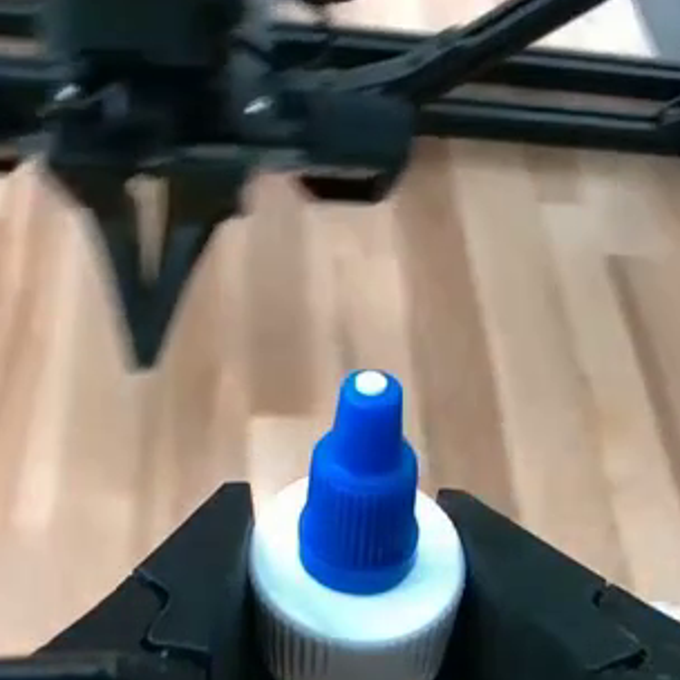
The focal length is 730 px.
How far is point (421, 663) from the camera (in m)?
0.084
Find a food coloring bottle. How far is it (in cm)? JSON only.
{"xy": [361, 562], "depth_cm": 8.2}
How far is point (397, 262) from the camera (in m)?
0.413
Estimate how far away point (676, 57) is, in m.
0.523
